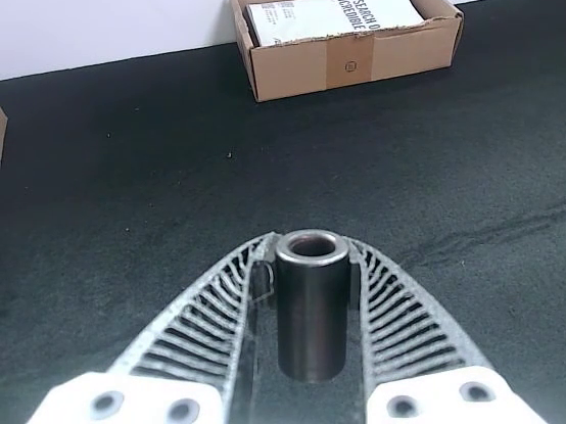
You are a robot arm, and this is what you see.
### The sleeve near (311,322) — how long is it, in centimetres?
4.1 centimetres

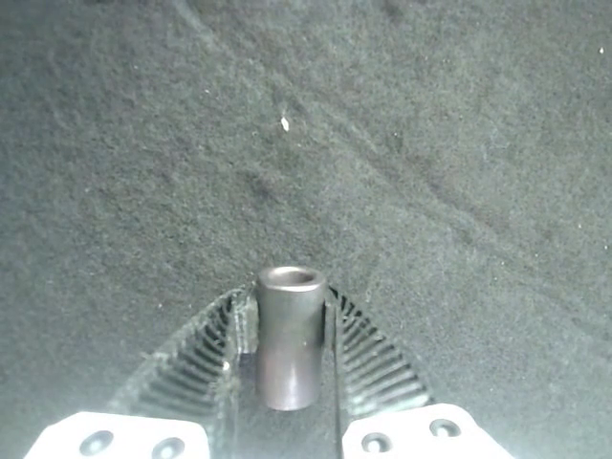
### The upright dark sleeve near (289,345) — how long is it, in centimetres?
3.9 centimetres

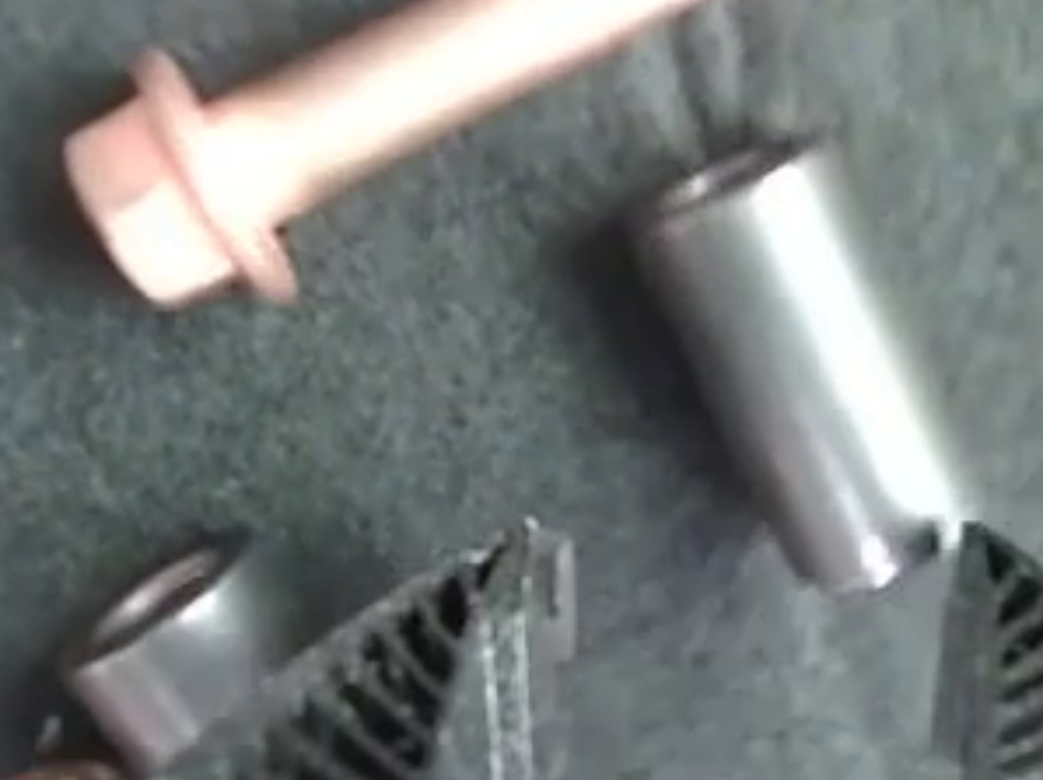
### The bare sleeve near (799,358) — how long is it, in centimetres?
3.5 centimetres

